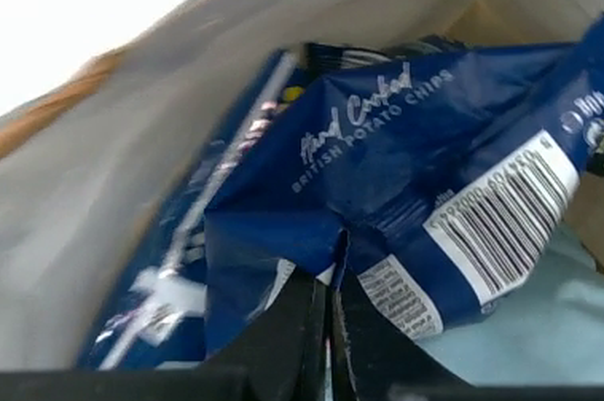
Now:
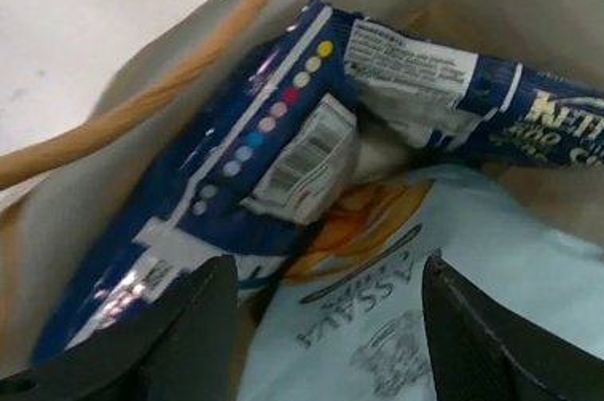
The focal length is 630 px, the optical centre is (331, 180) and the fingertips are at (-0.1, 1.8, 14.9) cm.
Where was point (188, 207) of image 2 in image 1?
[181, 255]
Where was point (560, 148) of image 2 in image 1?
[595, 161]
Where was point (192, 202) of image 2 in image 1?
[184, 250]
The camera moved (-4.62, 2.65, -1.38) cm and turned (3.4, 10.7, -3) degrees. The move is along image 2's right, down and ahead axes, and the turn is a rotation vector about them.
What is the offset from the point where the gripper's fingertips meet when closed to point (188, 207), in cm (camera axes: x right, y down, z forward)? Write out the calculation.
Match in image 1: (181, 255)
Lens distortion: small
Without the rotation = (181, 255) rotated by (-3.4, -10.7, 3) degrees = (42, 288)
Parallax in x = 42 - 188 = -146 px
Pixels from centre = 42 - 331 = -289 px
Depth = (focal length · move right - pixels from centre · move ahead) / parallax = (630 · (-4.62) - (-289) · (-1.38)) / (-146) = (-2910.6 - 398.82) / (-146) = -3309.42 / (-146) = 22.7 cm
Right of the camera = (x - centre x) · depth / focal length = (188 - 331) · 22.7 / 630 = -5.2 cm
Down from the camera = (y - centre y) · depth / focal length = (207 - 180) · 22.7 / 630 = 1.0 cm
Offset = (right, down, depth) - fingertips = (-5.2, 1.0, 22.7) - (-0.1, 1.8, 14.9) = (-5.1, -0.8, 7.8) cm
Between the fingers? no
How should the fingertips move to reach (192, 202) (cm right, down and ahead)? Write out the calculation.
Match in image 1: (184, 250)
Lens distortion: small
Without the rotation = (184, 250) rotated by (-3.4, -10.7, 3) degrees = (46, 282)
Parallax in x = 46 - 192 = -146 px
Pixels from centre = 46 - 331 = -285 px
Depth = (focal length · move right - pixels from centre · move ahead) / parallax = (630 · (-4.62) - (-285) · (-1.38)) / (-146) = (-2910.6 - 393.3) / (-146) = -3303.9 / (-146) = 22.6 cm
Right of the camera = (x - centre x) · depth / focal length = (192 - 331) · 22.6 / 630 = -5.0 cm
Down from the camera = (y - centre y) · depth / focal length = (202 - 180) · 22.6 / 630 = 0.8 cm
Offset = (right, down, depth) - fingertips = (-5.0, 0.8, 22.6) - (-0.1, 1.8, 14.9) = (-4.9, -1.0, 7.7) cm
Between the fingers? no
